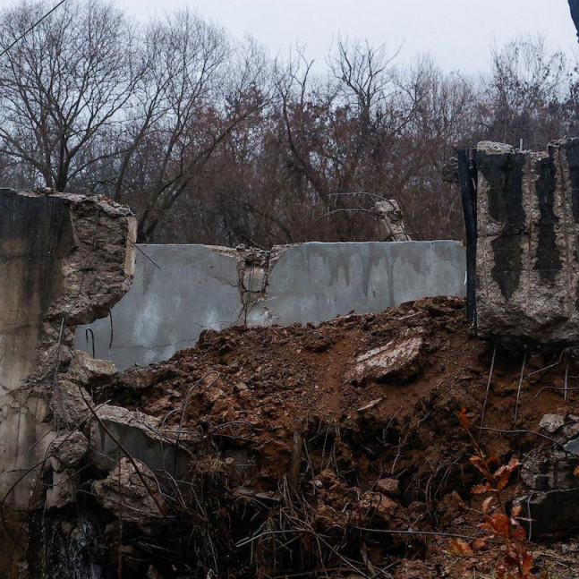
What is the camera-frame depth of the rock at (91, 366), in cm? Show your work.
Edges: (72, 354), (118, 371)
Real size across the line of sight ≈ 28.1 cm
Size in pixels = sqrt((118 - 72)^2 + (371 - 354)^2) = 49 px
Focal length ≈ 900 px
Depth = focal length * real size / size in pixels = 900 * 28.1 / 49 = 516.1 cm
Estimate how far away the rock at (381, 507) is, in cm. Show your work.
Edges: (362, 495), (395, 514)
Real size across the line of sight ≈ 19.9 cm
Size in pixels = sqrt((395 - 362)^2 + (514 - 495)^2) = 38 px
Depth = focal length * real size / size in pixels = 900 * 19.9 / 38 = 471.3 cm
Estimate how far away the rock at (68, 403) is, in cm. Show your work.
Edges: (69, 380), (69, 426)
Real size across the line of sight ≈ 25.6 cm
Size in pixels = 426 - 380 = 46 px
Depth = focal length * real size / size in pixels = 900 * 25.6 / 46 = 500.9 cm
